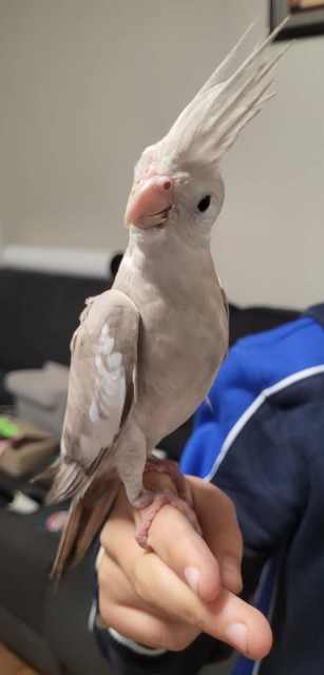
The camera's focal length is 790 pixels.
How far is the cockatiel near x=155, y=314 from me, looking through this camera in mm? Answer in JSON. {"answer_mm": 305}
